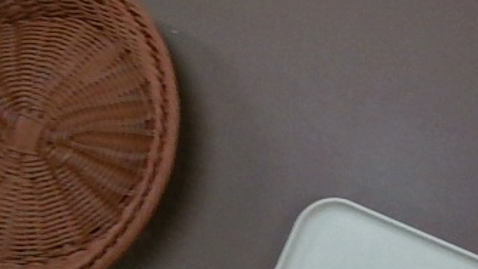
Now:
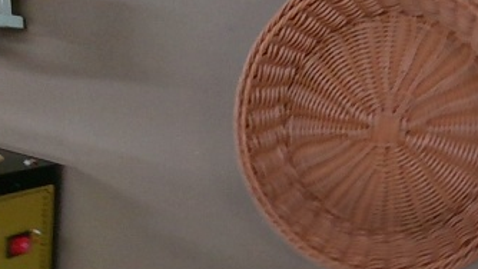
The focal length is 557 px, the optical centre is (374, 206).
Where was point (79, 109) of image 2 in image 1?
out of view
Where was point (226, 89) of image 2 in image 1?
out of view
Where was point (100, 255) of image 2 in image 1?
out of view
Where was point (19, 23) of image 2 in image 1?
out of view
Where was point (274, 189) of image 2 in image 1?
out of view
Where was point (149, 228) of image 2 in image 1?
out of view
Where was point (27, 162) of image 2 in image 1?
out of view
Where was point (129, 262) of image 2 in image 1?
out of view
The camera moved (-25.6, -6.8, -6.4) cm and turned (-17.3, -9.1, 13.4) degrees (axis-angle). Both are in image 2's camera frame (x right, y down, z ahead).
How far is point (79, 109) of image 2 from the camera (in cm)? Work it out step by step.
Same point in image 1: out of view, so can't triangulate
Estimated depth ≈ 63.8 cm
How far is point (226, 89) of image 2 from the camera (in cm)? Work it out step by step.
Same point in image 1: out of view, so can't triangulate
Estimated depth ≈ 59.6 cm
